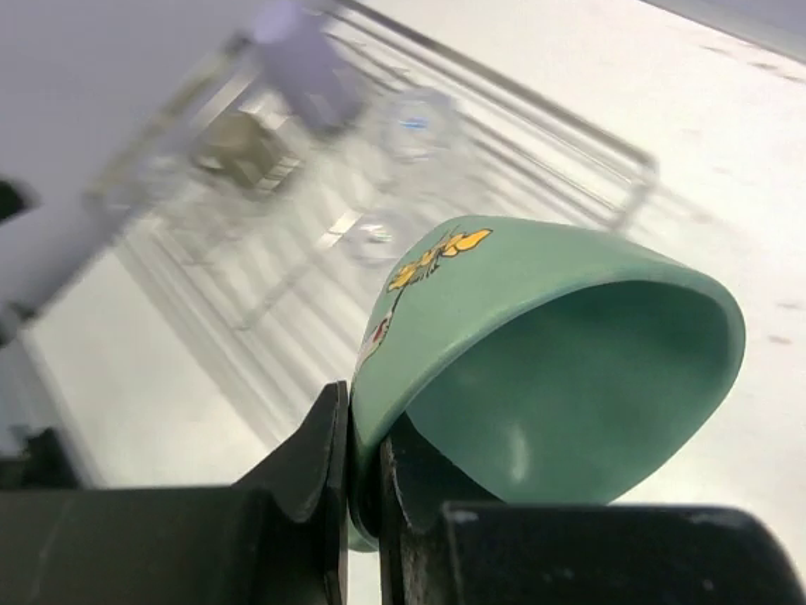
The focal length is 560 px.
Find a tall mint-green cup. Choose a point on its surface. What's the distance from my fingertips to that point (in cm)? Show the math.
Where the fingertips would meet: at (361, 384), depth ≈ 14.9 cm
Tall mint-green cup: at (557, 357), depth ≈ 16.5 cm
Forward = object depth - fingertip depth = 16.5 - 14.9 = 1.6 cm
Right of the fingertips ≈ 5.8 cm
Down from the fingertips ≈ -0.6 cm
Straight-line distance = √(forward² + right² + down²) = √(1.6² + 5.8² + (-0.6)²) = 6.0 cm
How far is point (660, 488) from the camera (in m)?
0.370
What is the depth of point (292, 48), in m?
0.490
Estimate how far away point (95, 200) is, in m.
0.659
